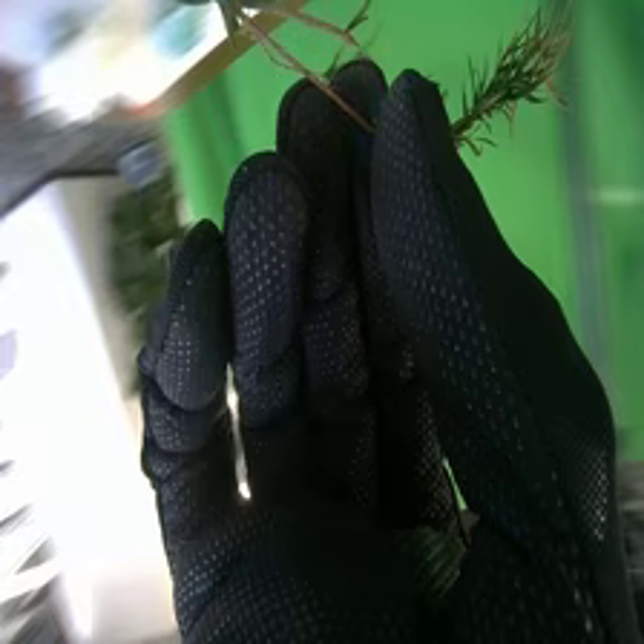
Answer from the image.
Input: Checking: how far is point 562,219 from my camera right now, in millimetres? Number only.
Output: 1204
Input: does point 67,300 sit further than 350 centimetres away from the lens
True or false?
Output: false
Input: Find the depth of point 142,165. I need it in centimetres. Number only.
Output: 257.0
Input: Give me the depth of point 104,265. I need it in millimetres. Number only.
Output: 2643
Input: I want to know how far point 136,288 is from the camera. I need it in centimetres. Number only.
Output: 269.2
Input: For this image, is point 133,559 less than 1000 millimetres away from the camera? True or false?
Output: false
